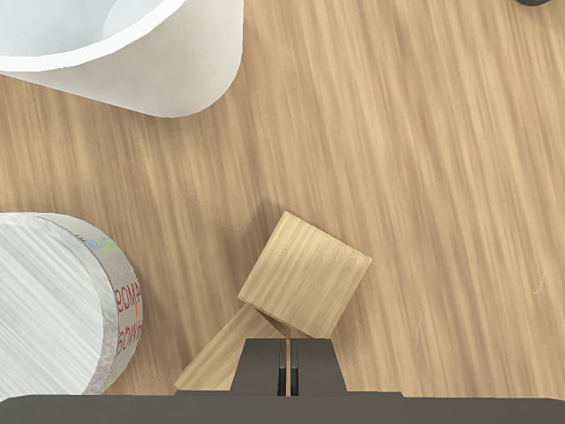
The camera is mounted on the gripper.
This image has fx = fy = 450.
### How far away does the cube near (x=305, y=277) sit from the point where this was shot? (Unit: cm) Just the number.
16.1

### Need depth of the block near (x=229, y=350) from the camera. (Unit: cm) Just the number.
17.8

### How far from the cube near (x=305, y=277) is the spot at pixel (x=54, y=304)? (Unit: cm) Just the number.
9.1

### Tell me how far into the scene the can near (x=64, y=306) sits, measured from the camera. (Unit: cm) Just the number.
16.4

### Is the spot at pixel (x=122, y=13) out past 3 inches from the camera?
yes

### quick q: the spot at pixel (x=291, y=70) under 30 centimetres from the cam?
yes

